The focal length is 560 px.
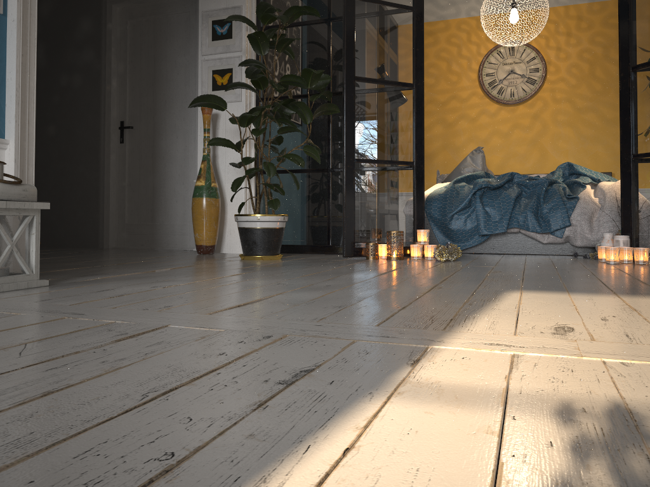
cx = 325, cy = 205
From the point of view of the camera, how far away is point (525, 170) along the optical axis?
6.28m

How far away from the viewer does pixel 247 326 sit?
134cm

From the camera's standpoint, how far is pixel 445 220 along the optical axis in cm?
429

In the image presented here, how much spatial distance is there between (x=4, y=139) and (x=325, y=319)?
1723mm

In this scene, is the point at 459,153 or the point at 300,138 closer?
the point at 300,138

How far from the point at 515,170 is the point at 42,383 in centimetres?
606

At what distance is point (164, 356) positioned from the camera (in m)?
1.05

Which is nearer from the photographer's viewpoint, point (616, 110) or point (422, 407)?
point (422, 407)

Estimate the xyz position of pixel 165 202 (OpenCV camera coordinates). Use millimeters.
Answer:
(-1421, -23, 5018)

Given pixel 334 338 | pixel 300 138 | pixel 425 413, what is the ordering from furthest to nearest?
pixel 300 138 → pixel 334 338 → pixel 425 413

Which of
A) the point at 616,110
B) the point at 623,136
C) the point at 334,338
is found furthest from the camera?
the point at 616,110

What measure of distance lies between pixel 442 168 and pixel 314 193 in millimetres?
2748

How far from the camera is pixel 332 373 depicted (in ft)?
3.07

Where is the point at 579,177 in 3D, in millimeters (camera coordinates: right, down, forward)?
(2006, -220, 4420)

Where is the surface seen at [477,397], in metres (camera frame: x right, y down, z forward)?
(0.22, 0.28, 0.81)

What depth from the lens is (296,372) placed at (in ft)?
3.10

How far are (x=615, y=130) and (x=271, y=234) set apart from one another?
4.29 m

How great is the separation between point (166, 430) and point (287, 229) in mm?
3679

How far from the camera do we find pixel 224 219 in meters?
4.38

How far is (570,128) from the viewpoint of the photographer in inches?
241

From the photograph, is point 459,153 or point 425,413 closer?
point 425,413

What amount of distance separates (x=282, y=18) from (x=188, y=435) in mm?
3317

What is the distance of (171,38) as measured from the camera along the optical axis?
5.04 m
